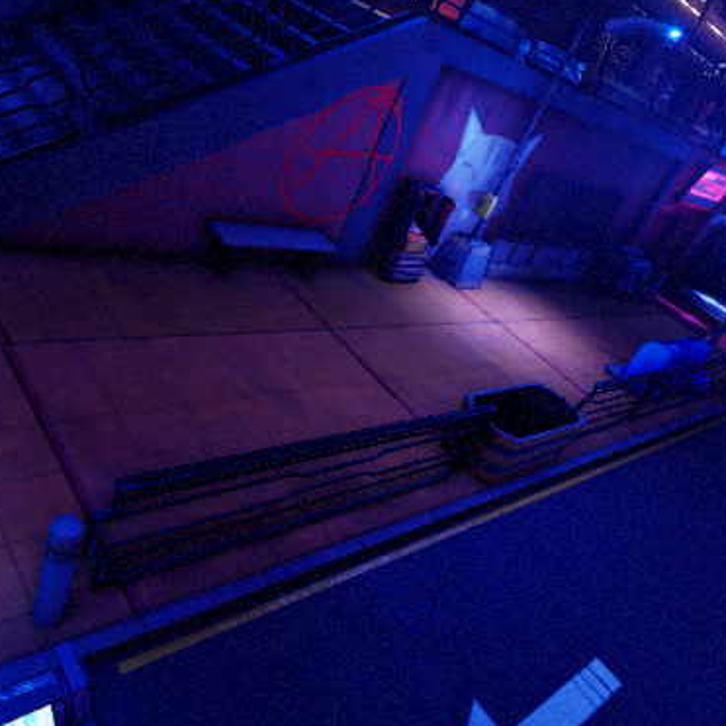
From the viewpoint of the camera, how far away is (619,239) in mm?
21485

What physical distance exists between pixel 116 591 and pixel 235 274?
674 cm

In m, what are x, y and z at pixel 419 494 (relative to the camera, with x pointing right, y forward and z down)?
(0.71, 7.85, 1.68)

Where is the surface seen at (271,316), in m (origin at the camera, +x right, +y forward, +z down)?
(-1.50, 10.17, -0.73)

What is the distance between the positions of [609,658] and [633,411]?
6.89 m

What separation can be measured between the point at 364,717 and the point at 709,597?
6079 mm

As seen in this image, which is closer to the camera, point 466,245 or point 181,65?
point 181,65

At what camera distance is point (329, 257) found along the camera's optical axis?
13.0m

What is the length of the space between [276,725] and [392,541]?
2.55 meters

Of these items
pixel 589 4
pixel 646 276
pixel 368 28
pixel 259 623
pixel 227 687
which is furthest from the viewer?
pixel 589 4

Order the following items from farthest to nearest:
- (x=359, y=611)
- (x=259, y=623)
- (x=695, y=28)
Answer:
1. (x=695, y=28)
2. (x=359, y=611)
3. (x=259, y=623)

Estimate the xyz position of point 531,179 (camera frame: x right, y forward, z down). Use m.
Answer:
(4.01, 15.41, -4.35)

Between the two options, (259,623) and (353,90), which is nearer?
(259,623)

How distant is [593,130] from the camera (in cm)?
1652

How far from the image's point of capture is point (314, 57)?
1009 cm

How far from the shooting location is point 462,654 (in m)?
6.25

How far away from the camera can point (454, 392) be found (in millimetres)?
10526

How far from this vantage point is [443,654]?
6.15 meters

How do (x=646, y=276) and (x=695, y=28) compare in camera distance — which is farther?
(x=695, y=28)

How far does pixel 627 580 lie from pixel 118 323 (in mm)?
7670

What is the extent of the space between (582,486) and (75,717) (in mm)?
8005

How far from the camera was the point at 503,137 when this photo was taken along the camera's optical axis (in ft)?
47.5

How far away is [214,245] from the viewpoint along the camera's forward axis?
10.7m
